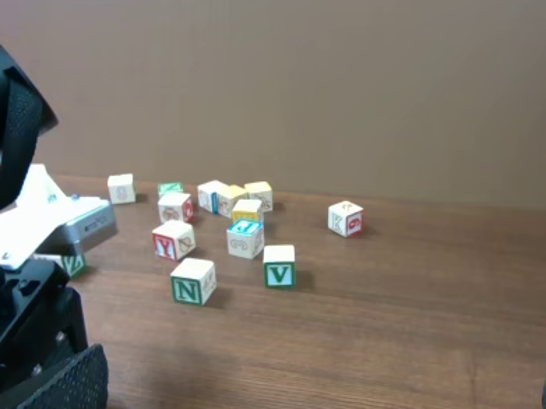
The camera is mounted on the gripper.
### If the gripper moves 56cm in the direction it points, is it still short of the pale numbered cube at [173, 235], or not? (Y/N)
N

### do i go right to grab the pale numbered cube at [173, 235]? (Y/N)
N

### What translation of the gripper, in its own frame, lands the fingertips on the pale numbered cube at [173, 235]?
left: 16.3cm, down: 15.2cm, forward: 34.8cm

